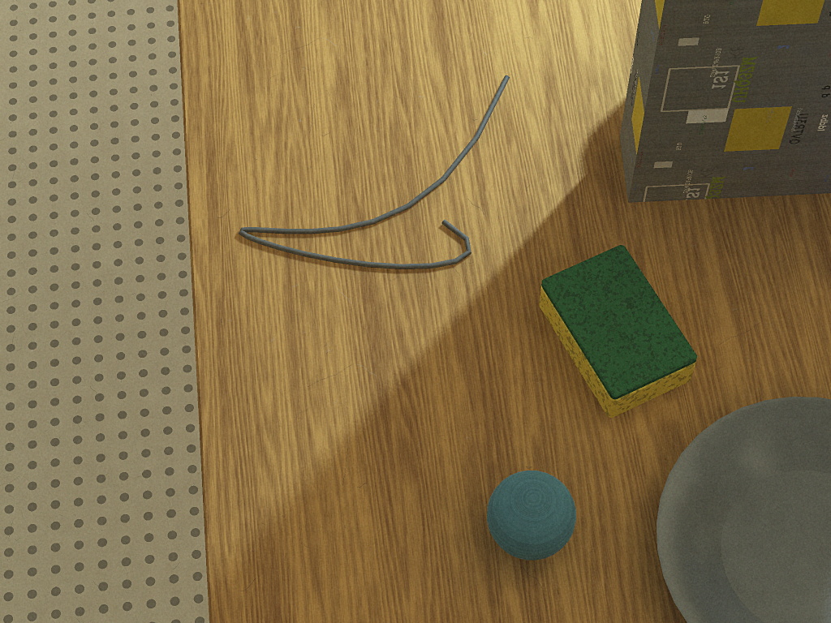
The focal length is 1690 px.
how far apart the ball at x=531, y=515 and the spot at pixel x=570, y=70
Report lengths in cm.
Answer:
39.1 cm
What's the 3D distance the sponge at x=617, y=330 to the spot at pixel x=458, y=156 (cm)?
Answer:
19.6 cm
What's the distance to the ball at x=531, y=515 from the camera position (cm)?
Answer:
104.5 cm
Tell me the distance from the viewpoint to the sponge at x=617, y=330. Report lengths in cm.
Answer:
113.0 cm
